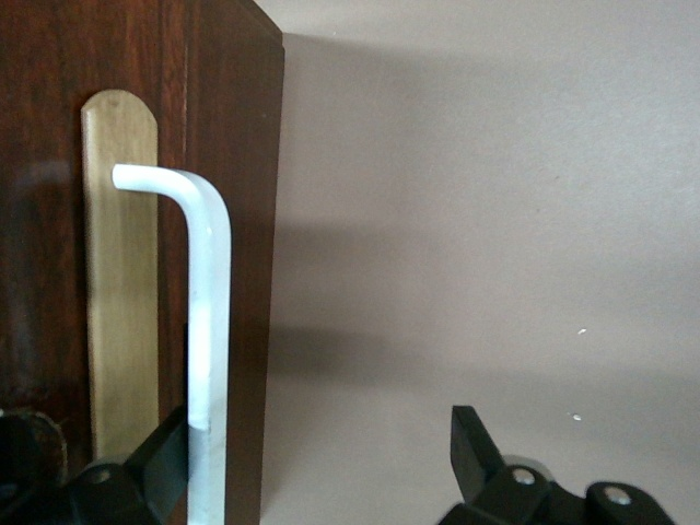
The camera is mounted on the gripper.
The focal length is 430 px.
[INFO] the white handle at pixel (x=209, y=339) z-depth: 12.9 cm
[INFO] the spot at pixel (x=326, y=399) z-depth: 29.6 cm
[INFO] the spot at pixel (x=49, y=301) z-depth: 11.5 cm
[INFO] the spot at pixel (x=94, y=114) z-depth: 11.9 cm
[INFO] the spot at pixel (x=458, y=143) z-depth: 25.2 cm
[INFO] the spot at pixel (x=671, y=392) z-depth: 24.7 cm
